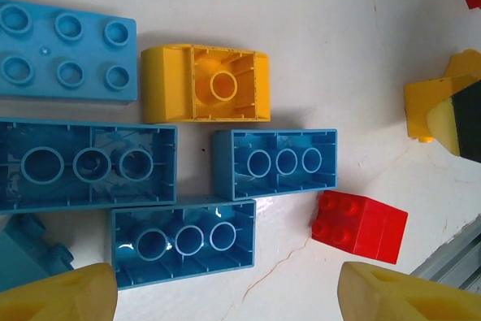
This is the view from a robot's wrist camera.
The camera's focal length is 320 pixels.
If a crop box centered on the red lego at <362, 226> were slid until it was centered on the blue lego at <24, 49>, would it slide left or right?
left
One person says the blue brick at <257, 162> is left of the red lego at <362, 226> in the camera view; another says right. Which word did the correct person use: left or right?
left
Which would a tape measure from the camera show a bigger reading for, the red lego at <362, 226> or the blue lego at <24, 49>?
the red lego
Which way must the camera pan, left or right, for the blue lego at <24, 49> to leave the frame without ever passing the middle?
right
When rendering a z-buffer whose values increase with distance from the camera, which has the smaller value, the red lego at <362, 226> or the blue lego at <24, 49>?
the blue lego
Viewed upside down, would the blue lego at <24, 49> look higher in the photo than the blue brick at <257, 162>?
no
